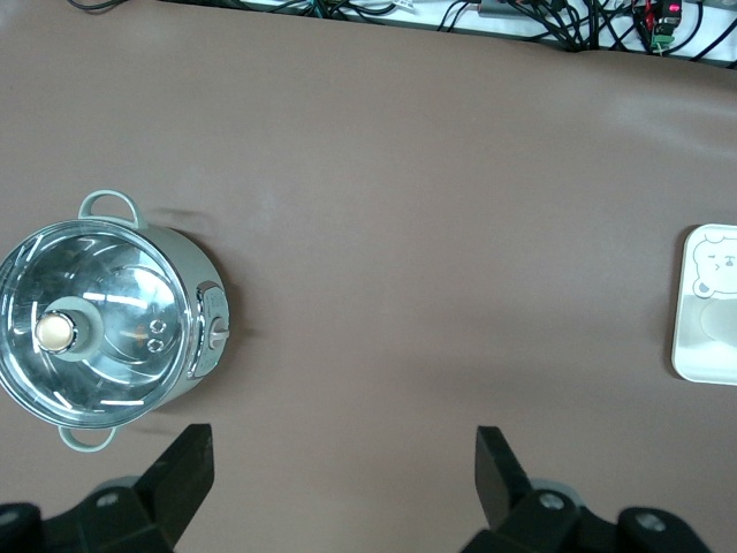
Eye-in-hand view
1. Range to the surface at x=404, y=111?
Approximately 0.624 m.
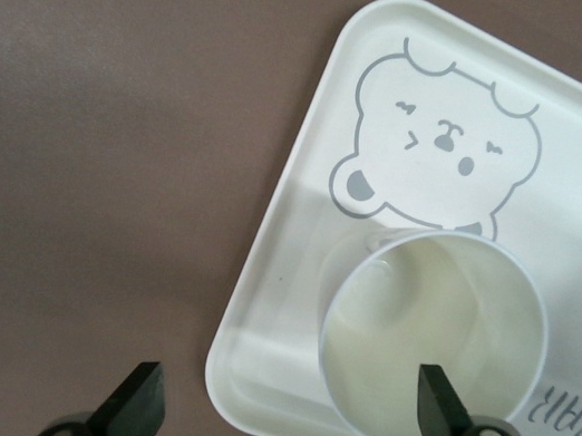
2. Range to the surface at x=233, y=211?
Approximately 0.212 m.
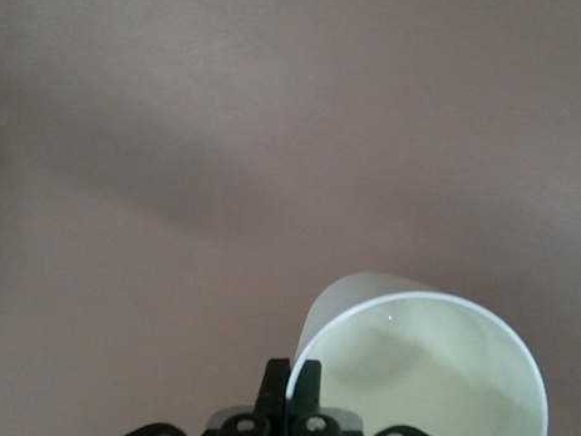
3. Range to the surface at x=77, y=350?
Approximately 0.430 m.
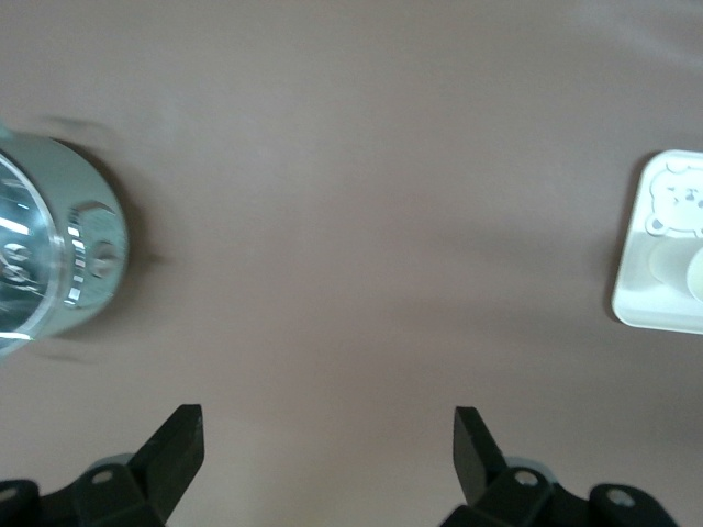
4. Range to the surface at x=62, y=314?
Approximately 0.458 m.
